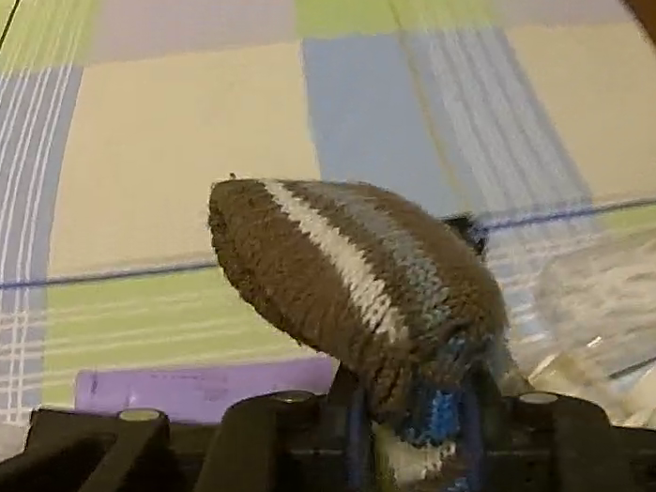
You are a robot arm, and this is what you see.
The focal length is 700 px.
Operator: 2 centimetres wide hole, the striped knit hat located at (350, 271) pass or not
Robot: No
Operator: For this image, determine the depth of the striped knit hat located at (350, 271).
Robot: 11.4 centimetres
